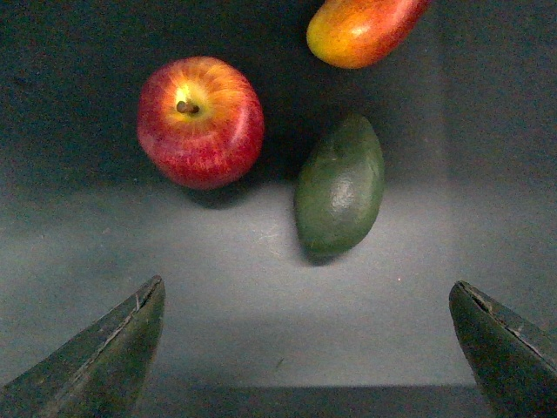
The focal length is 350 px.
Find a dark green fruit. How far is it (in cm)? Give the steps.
Pixel: (339, 186)
Edge pixels: (298, 180), (381, 196)
Apparent span = sqrt((381 - 298)^2 + (196 - 180)^2) = 85 px
Physical span ≈ 5.2 cm
Depth = focal length * physical span / apparent span = 350 * 5.2 / 85 = 21.4 cm
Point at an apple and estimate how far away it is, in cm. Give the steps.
Pixel: (201, 122)
Edge pixels: (200, 57), (200, 189)
Apparent span = 189 - 57 = 132 px
Physical span ≈ 7.7 cm
Depth = focal length * physical span / apparent span = 350 * 7.7 / 132 = 20.4 cm
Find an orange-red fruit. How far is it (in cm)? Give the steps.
Pixel: (365, 30)
Edge pixels: (306, 34), (408, 34)
Apparent span = 408 - 306 = 102 px
Physical span ≈ 7.0 cm
Depth = focal length * physical span / apparent span = 350 * 7.0 / 102 = 24.0 cm
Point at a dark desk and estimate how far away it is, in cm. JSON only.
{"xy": [244, 323], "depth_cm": 24.2}
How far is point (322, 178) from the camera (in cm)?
20.5
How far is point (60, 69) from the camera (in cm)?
26.7
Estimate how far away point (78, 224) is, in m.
0.251
